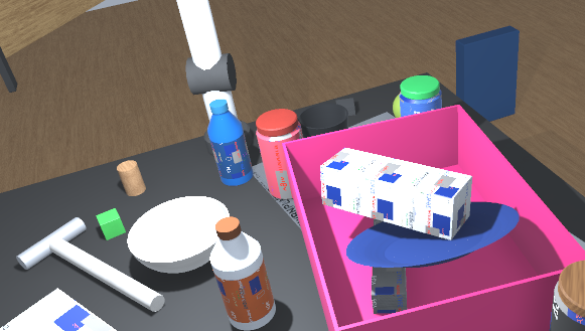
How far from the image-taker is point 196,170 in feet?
3.827

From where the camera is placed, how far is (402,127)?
0.980m

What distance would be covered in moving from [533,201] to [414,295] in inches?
7.95

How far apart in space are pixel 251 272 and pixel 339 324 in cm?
13.9

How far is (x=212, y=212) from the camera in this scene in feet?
3.247

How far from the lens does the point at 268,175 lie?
1023 millimetres

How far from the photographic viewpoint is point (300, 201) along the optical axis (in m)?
0.830

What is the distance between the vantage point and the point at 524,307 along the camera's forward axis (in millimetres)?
664

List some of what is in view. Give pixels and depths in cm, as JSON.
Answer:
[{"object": "hammer", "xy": [89, 264], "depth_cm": 94.9}]

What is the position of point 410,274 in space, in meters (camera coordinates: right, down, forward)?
(0.167, 0.154, 0.842)

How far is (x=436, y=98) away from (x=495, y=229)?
0.351m

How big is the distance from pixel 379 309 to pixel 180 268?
0.966 ft

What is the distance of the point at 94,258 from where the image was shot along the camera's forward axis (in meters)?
0.961

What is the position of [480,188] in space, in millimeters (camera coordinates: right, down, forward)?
(304, 37, 952)

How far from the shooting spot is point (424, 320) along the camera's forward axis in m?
0.647
